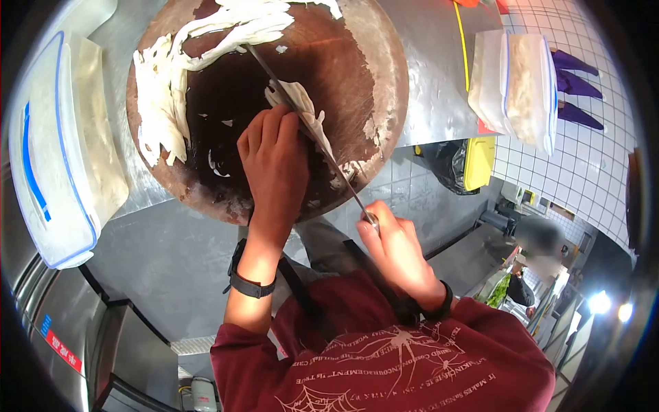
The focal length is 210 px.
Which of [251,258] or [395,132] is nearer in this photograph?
[251,258]

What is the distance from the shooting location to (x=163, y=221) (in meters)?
1.085

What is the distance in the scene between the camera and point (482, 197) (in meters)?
2.060

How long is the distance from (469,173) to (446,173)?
14.9cm

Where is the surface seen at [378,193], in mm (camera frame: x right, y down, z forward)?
(417, -56, 1458)

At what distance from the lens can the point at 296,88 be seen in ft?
0.820

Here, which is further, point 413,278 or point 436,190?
point 436,190

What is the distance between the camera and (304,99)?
257mm

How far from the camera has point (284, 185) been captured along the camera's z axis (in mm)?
238

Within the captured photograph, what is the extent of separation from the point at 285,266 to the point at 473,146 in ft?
3.743

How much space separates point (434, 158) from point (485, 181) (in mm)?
421

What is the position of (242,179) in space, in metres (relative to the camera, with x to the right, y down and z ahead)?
(-0.108, -0.030, 0.281)

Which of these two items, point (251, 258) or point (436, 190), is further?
point (436, 190)

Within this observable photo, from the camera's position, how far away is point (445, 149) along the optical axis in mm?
1059

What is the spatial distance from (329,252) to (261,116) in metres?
0.440

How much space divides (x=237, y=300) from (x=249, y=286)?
0.039m

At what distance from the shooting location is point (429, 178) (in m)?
1.603

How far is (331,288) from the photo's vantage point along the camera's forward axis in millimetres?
433

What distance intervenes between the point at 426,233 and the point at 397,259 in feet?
5.911

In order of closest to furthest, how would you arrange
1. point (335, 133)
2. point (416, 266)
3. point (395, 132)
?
point (416, 266) < point (335, 133) < point (395, 132)

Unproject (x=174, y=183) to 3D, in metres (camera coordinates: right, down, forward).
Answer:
(-0.202, -0.024, 0.242)

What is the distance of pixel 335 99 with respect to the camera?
283mm

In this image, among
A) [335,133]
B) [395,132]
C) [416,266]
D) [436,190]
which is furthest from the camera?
[436,190]
